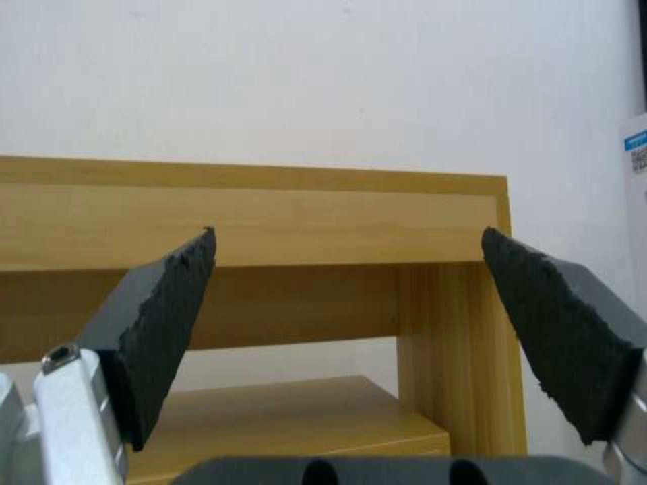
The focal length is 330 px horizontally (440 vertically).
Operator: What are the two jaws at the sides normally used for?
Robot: They are used for gripping and picking up objects.
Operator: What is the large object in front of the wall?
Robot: It is a piece of wooden furniture with an open shelf space.
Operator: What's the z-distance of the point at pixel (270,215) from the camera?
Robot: 41.1 centimeters.
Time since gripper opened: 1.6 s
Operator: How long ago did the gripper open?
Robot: The gripper opened 1.6 seconds ago.
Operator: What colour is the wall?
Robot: White
